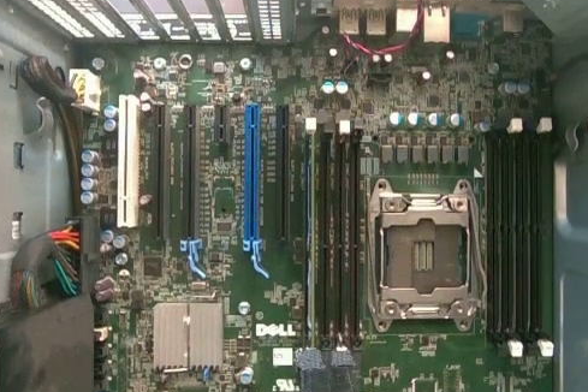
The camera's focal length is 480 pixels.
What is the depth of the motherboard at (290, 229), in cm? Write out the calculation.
Actual span ≈ 30.7 cm
Edge pixels: (102, 232), (549, 226)
Apparent span = √((549 − 102)² + (232 − 226)²) = 447 px
Depth = focal length × actual span ÷ apparent span = 480 × 30.7 ÷ 447 = 33.0 cm
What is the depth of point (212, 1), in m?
0.26
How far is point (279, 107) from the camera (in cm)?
32.0
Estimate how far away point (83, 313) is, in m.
0.28
